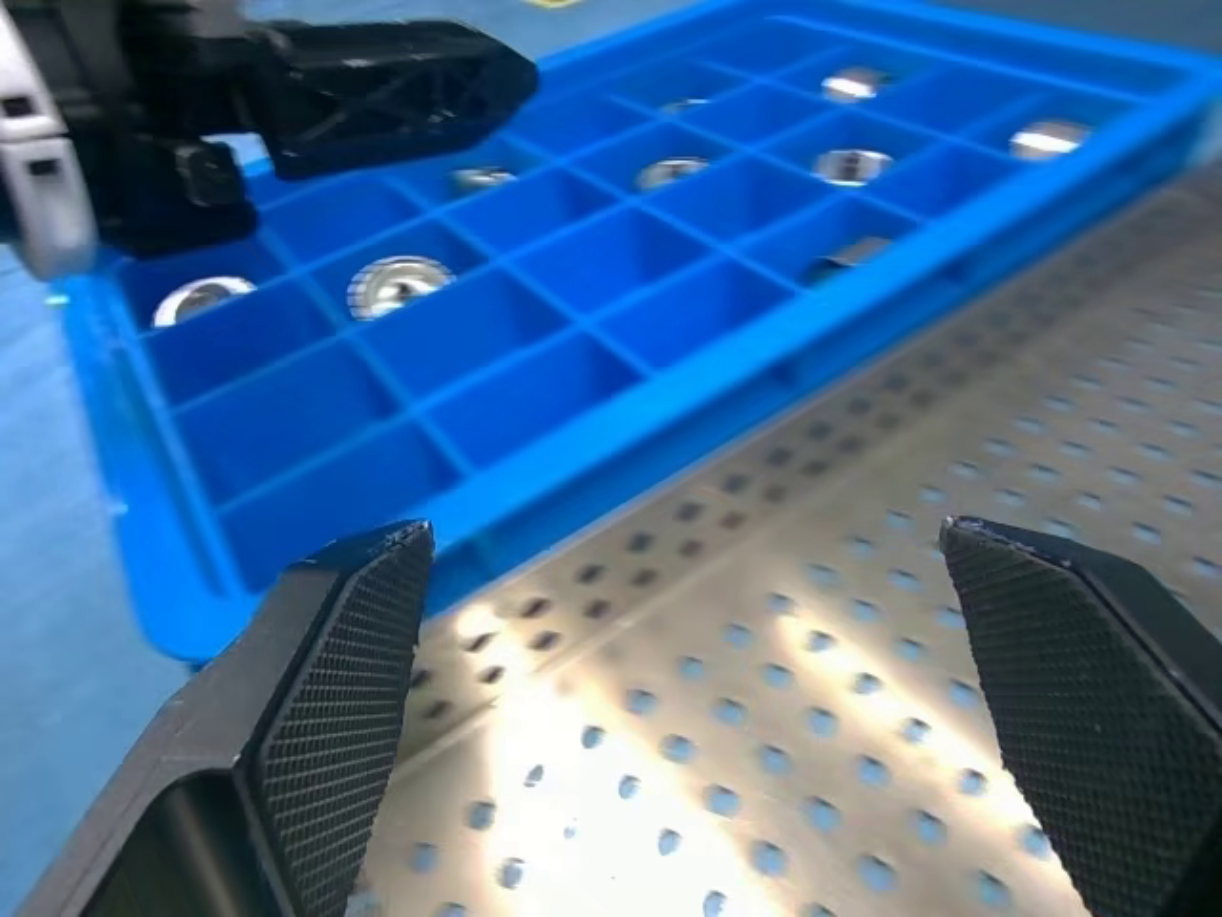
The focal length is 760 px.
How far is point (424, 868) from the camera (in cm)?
17.1
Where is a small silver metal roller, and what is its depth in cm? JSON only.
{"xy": [384, 285], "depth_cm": 28.0}
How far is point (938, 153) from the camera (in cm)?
32.6
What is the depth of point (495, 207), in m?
0.323
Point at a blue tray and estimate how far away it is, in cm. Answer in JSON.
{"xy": [617, 329], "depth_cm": 25.7}
